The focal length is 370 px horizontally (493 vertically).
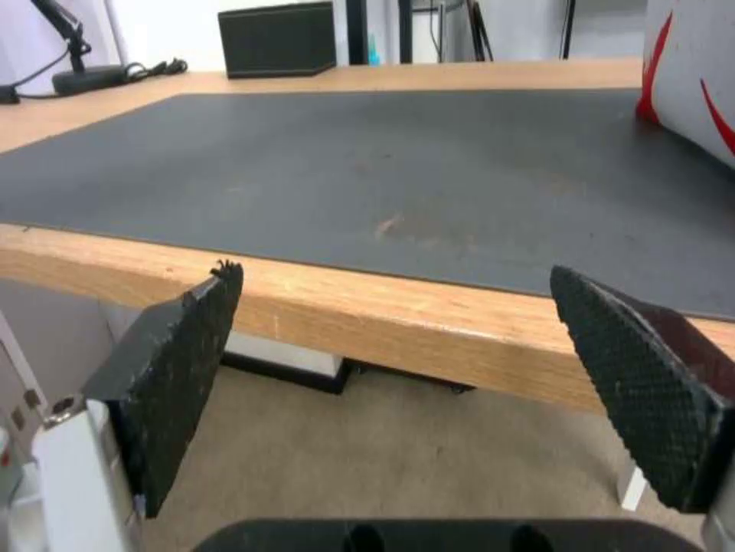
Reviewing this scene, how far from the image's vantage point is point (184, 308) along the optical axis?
9.3cm

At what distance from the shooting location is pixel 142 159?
40.0 centimetres

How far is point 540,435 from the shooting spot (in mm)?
1064

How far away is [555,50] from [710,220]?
276.3 cm

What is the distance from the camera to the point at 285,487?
1.004 meters

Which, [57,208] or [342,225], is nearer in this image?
[342,225]

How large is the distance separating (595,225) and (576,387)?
0.309 ft

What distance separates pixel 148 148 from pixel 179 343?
0.416 metres

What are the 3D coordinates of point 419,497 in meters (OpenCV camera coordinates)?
(0.135, 0.436, 0.965)

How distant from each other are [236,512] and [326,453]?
0.260m

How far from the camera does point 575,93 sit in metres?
0.461

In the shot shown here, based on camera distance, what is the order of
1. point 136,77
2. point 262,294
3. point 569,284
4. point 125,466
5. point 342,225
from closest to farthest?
point 125,466
point 569,284
point 262,294
point 342,225
point 136,77

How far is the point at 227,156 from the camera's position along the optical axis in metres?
0.383

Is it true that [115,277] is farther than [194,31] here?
No

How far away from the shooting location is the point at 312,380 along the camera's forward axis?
1.240m

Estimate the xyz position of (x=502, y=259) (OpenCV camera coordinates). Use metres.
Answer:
(0.074, -0.005, 0.204)

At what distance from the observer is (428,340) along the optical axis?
0.592ft

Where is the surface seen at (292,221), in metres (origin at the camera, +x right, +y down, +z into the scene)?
(-0.052, -0.026, 0.259)

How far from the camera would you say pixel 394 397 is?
47.52 inches

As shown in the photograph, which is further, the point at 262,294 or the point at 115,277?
the point at 115,277

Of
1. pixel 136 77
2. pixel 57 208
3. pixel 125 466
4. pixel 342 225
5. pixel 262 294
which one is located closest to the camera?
pixel 125 466

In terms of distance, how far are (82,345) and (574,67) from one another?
61.34 inches

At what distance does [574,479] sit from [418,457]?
1.329 ft
